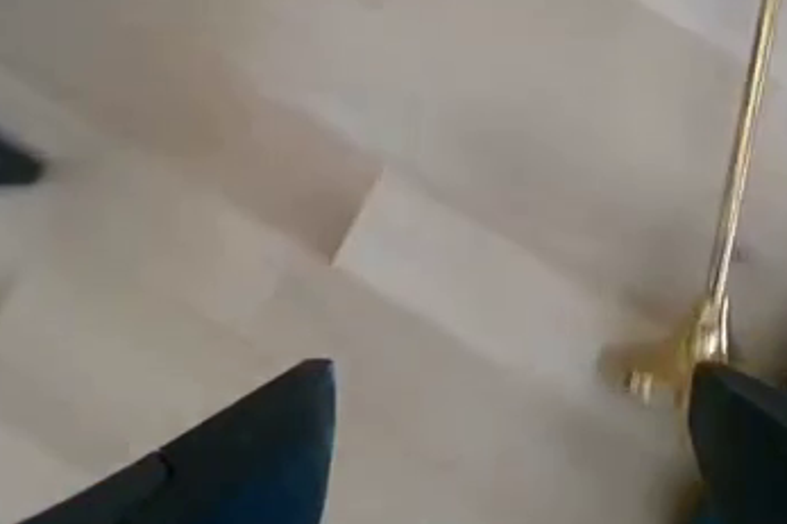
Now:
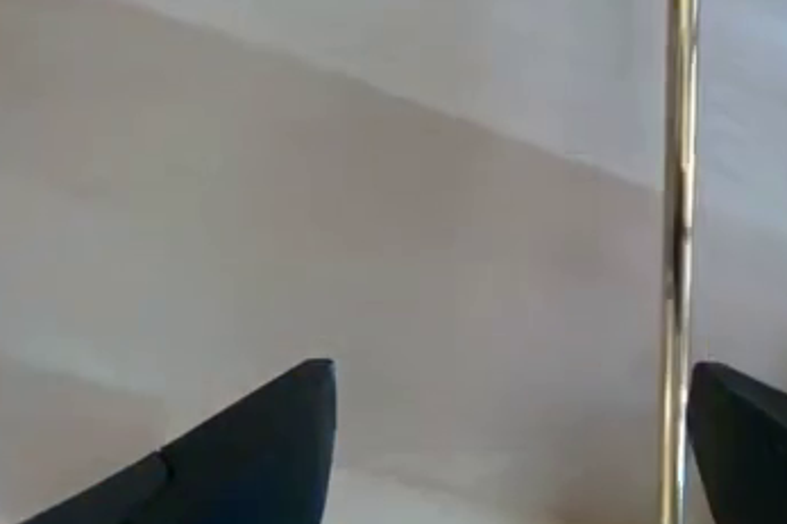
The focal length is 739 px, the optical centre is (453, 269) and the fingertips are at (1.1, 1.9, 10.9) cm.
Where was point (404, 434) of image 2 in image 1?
[539, 212]
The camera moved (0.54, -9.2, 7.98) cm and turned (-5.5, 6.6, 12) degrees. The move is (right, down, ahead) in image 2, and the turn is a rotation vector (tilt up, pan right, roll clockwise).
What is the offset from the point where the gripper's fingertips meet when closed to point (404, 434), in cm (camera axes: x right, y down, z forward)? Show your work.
Same point in image 1: (539, 212)
Lens distortion: small
Corrected for the turn = (539, 212) rotated by (5.5, -6.6, -12) degrees = (433, 133)
Parallax in y = 133 - 434 = -301 px
Pixels from centre = 133 - 269 = -136 px
Depth = (focal length · move down - pixels from centre · move ahead) / parallax = (739 · (-9.2) - (-136) · 7.98) / (-301) = (-6798.8 - (-1085.28)) / (-301) = -5713.52 / (-301) = 19.0 cm
Right of the camera = (x - centre x) · depth / focal length = (404 - 453) · 19.0 / 739 = -1.3 cm
Down from the camera = (y - centre y) · depth / focal length = (434 - 269) · 19.0 / 739 = 4.2 cm
Offset = (right, down, depth) - fingertips = (-1.3, 4.2, 19.0) - (1.1, 1.9, 10.9) = (-2.4, 2.3, 8.1) cm
Between the fingers? no
